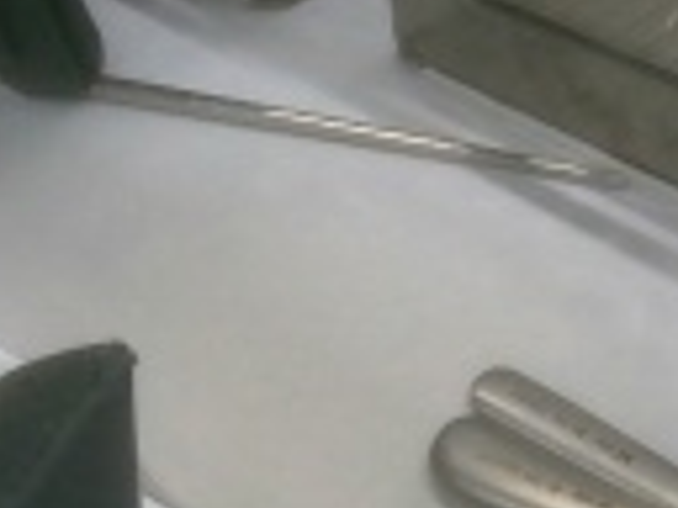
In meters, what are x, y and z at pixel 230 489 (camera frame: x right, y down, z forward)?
(-0.021, 0.047, 0.226)

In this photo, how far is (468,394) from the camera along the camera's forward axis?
0.235 meters

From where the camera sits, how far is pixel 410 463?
225 mm

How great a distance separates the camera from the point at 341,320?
10.15 inches

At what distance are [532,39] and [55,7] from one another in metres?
0.134

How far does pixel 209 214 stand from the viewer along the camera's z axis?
29.2 centimetres

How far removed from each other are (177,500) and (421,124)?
0.131 meters

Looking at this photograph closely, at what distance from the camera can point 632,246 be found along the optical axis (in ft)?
0.868

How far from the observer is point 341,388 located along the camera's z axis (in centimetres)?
24.2

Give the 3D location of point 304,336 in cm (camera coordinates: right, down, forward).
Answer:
(-0.7, 1.8, 25.5)

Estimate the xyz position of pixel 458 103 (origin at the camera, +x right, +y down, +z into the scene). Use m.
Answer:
(0.033, -0.040, 0.315)

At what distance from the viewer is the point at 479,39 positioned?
0.302 metres

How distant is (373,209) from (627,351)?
0.253ft

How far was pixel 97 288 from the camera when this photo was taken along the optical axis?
277 mm

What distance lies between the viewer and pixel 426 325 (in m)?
0.253

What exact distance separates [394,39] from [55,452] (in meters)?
0.269
